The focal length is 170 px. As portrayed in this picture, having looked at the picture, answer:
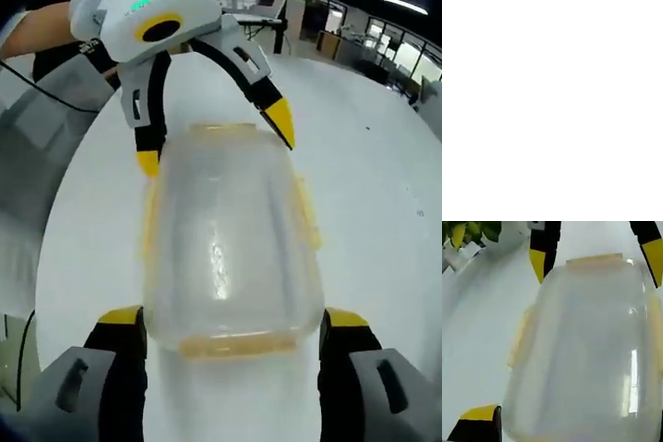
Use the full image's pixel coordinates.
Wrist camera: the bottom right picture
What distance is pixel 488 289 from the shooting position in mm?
378

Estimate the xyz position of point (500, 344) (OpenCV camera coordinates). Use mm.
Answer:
(-83, 21, 258)

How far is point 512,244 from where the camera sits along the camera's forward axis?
0.447 metres

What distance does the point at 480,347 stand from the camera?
0.907 feet

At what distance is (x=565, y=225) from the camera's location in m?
0.421

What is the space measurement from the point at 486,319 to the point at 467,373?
110 mm

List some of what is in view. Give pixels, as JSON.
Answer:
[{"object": "clear plastic container", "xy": [588, 364]}]

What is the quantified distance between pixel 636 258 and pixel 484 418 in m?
0.294

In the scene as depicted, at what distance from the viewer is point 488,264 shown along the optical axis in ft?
1.572

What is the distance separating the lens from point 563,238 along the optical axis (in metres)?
0.370

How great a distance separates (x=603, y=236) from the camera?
31.2 centimetres

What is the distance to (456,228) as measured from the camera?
30.2 cm

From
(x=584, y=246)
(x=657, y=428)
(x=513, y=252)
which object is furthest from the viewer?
(x=513, y=252)

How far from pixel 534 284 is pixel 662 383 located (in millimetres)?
260

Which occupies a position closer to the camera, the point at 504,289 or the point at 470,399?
the point at 470,399

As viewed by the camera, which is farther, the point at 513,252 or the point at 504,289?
the point at 513,252

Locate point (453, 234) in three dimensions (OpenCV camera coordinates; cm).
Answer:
(-24.8, -22.4, 30.6)

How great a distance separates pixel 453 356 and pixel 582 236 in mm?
381
